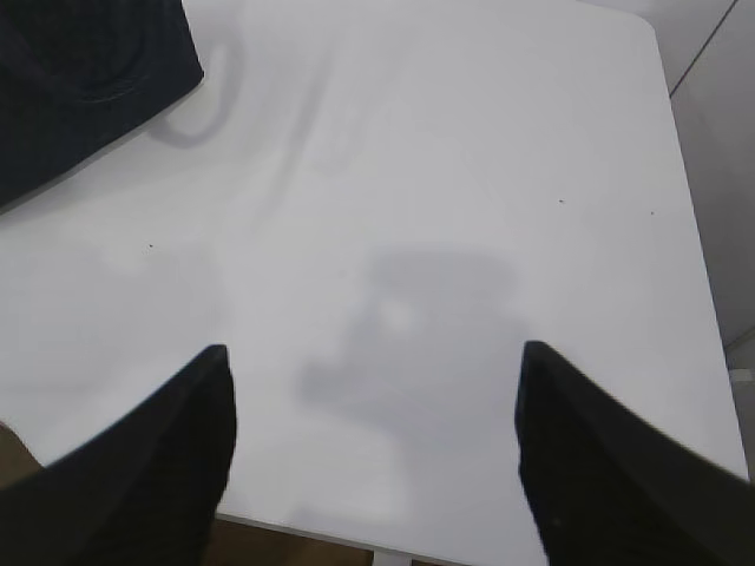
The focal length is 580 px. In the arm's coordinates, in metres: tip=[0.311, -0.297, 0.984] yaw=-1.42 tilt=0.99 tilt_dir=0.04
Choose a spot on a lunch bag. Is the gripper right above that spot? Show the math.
Lunch bag: pixel (83, 83)
Going straight down, the gripper lands at: (300, 531)
Error right in the picture ≈ -0.147 m
Error up in the picture ≈ 0.239 m
Picture right, in the arm's axes = (cos(yaw), sin(yaw)) = (cos(-1.42), sin(-1.42)) = (0.150, -0.989)
Picture up, in the arm's axes = (-sin(yaw), cos(yaw)) = (0.989, 0.150)
Move = error right · picture right + error up · picture up = -0.147 · (0.150, -0.989) + 0.239 · (0.989, 0.150) = (0.214, 0.181) m
Target = tip + move = (0.311, -0.297) + (0.214, 0.181) = (0.525, -0.116) m
Length of the move = √(0.214² + 0.181²) = 0.280 m
Lined up (within 0.02 m)? 0.280 ≥ 0.02, so no
